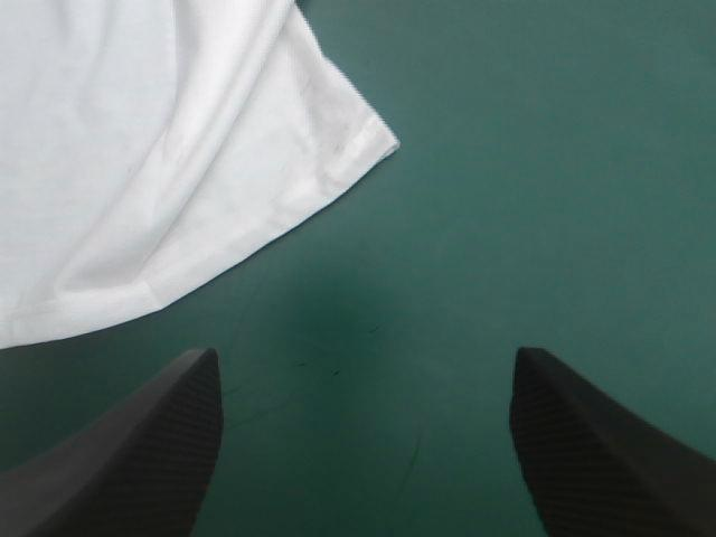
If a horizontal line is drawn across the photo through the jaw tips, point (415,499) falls below it.
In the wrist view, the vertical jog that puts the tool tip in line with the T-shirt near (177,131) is 1 inch up.
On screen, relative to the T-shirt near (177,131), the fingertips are lower.
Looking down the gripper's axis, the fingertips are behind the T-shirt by 8 inches.
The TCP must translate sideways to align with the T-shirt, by 4 inches to the left.
